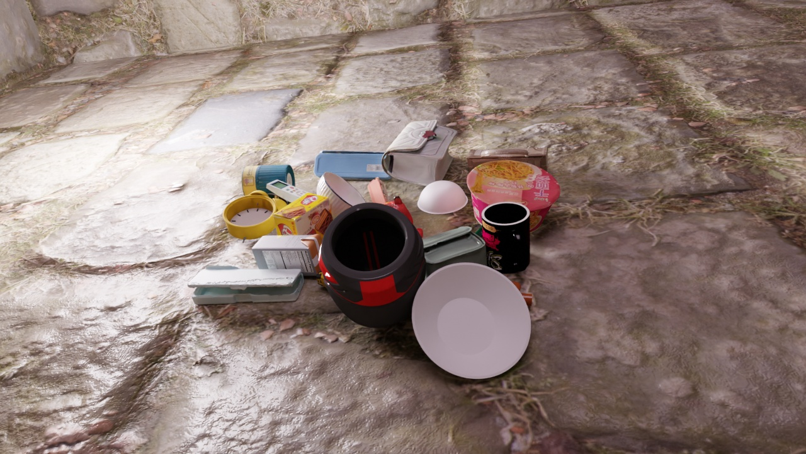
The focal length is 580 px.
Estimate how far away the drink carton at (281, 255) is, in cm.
108.1
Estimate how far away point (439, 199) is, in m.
1.232
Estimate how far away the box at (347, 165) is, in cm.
143.9
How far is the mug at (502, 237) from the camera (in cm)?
100.2
